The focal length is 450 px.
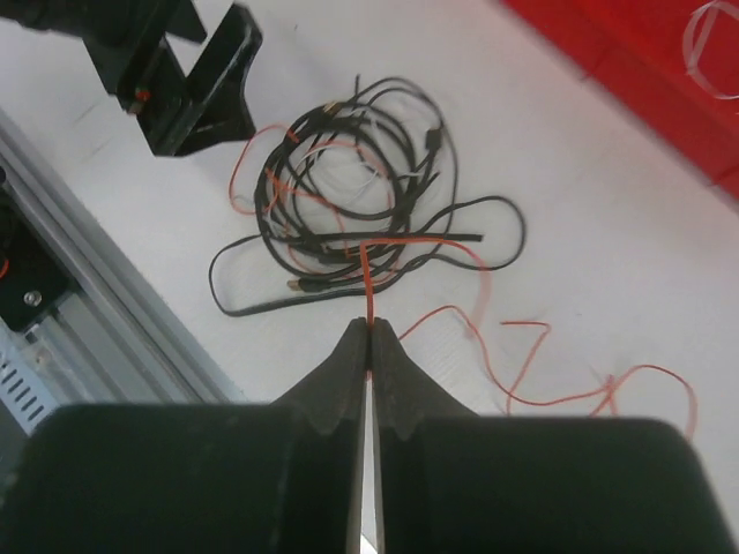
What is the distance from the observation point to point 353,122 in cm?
41.5

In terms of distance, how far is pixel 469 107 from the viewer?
0.420 metres

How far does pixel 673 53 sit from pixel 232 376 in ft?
1.629

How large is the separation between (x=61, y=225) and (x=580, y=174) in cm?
48.9

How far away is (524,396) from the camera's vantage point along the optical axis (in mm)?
374

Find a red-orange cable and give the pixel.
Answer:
(367, 278)

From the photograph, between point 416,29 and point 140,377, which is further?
point 416,29

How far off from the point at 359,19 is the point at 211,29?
15.0 centimetres

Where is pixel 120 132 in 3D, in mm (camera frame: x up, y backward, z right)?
(149, -440, -247)

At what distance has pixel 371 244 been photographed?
39.7cm

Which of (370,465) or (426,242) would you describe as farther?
(426,242)

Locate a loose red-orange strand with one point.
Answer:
(530, 356)

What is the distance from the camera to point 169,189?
42.6 cm

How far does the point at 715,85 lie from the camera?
0.402 m

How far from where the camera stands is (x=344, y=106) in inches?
16.64

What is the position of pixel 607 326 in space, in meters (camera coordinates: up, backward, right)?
(-0.036, -0.380, 0.201)

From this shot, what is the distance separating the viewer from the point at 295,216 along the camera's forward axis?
1.353 feet

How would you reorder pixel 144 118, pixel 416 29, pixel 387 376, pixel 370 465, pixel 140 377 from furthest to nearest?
pixel 416 29
pixel 140 377
pixel 370 465
pixel 144 118
pixel 387 376

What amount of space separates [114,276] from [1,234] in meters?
0.104
